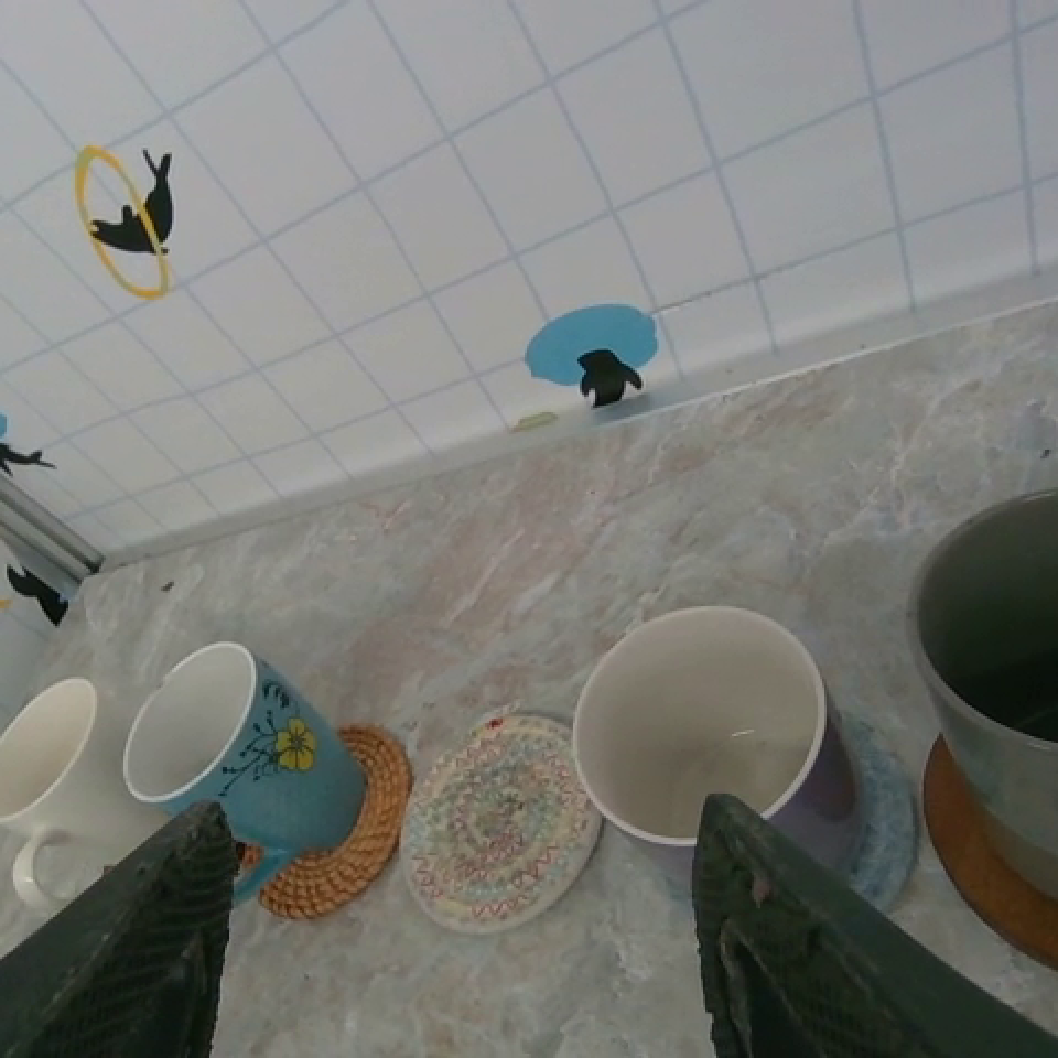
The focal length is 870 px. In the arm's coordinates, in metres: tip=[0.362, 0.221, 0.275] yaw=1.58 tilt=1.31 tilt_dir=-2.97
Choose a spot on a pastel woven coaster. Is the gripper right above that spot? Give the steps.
Pastel woven coaster: at (503, 825)
Going straight down, the gripper lands: below the picture
Offset right in the picture ≈ -0.132 m
Offset up in the picture ≈ 0.150 m
Picture right, in the arm's axes = (cos(yaw), sin(yaw)) = (cos(1.58), sin(1.58)) = (-0.009, 1.000)
Picture up, in the arm's axes = (-sin(yaw), cos(yaw)) = (-1.000, -0.009)
Move = offset right × picture right + offset up × picture up = -0.132 × (-0.009, 1.000) + 0.150 × (-1.000, -0.009) = (-0.149, -0.133) m
Target = tip + move = (0.362, 0.221) + (-0.149, -0.133) = (0.213, 0.088) m
Distance to move = √((-0.149)² + (-0.133)²) = 0.200 m
Lined up (within 0.02 m)? 0.200 ≥ 0.02, so no
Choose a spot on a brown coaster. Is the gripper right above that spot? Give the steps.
Brown coaster: at (1050, 931)
Going straight down, the gripper lands: below the picture
Offset right in the picture ≈ 0.060 m
Offset up in the picture ≈ 0.062 m
Picture right, in the arm's axes = (cos(yaw), sin(yaw)) = (cos(1.58), sin(1.58)) = (-0.009, 1.000)
Picture up, in the arm's axes = (-sin(yaw), cos(yaw)) = (-1.000, -0.009)
Move = offset right × picture right + offset up × picture up = 0.060 × (-0.009, 1.000) + 0.062 × (-1.000, -0.009) = (-0.063, 0.059) m
Target = tip + move = (0.362, 0.221) + (-0.063, 0.059) = (0.299, 0.280) m
Distance to move = √((-0.063)² + 0.059²) = 0.086 m
Lined up (within 0.02 m)? 0.086 ≥ 0.02, so no
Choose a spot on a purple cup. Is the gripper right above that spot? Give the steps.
Purple cup: at (708, 704)
Going straight down, the gripper lands: below the picture
Offset right in the picture ≈ -0.019 m
Offset up in the picture ≈ 0.155 m
Picture right, in the arm's axes = (cos(yaw), sin(yaw)) = (cos(1.58), sin(1.58)) = (-0.009, 1.000)
Picture up, in the arm's axes = (-sin(yaw), cos(yaw)) = (-1.000, -0.009)
Move = offset right × picture right + offset up × picture up = -0.019 × (-0.009, 1.000) + 0.155 × (-1.000, -0.009) = (-0.155, -0.020) m
Target = tip + move = (0.362, 0.221) + (-0.155, -0.020) = (0.207, 0.201) m
Distance to move = √((-0.155)² + (-0.020)²) = 0.156 m
Lined up (within 0.02 m)? 0.156 ≥ 0.02, so no
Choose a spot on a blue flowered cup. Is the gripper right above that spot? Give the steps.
Blue flowered cup: at (219, 706)
Going straight down, the gripper lands: below the picture
Offset right in the picture ≈ -0.253 m
Offset up in the picture ≈ 0.214 m
Picture right, in the arm's axes = (cos(yaw), sin(yaw)) = (cos(1.58), sin(1.58)) = (-0.009, 1.000)
Picture up, in the arm's axes = (-sin(yaw), cos(yaw)) = (-1.000, -0.009)
Move = offset right × picture right + offset up × picture up = -0.253 × (-0.009, 1.000) + 0.214 × (-1.000, -0.009) = (-0.212, -0.255) m
Target = tip + move = (0.362, 0.221) + (-0.212, -0.255) = (0.150, -0.034) m
Distance to move = √((-0.212)² + (-0.255)²) = 0.332 m
Lined up (within 0.02 m)? 0.332 ≥ 0.02, so no
